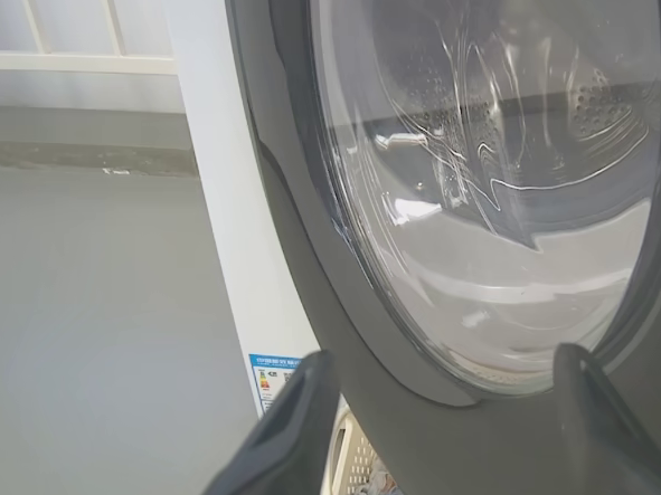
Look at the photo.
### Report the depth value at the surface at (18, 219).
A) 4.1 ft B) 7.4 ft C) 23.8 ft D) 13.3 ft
A) 4.1 ft

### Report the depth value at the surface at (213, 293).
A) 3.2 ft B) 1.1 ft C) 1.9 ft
A) 3.2 ft

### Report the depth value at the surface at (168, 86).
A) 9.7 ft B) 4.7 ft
B) 4.7 ft

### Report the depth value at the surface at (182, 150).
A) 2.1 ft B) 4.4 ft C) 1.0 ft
B) 4.4 ft

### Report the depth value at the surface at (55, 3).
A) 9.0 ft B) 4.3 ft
B) 4.3 ft

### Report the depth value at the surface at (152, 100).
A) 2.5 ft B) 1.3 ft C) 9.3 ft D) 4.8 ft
D) 4.8 ft

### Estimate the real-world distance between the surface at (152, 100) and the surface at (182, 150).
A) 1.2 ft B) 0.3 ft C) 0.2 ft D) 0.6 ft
D) 0.6 ft

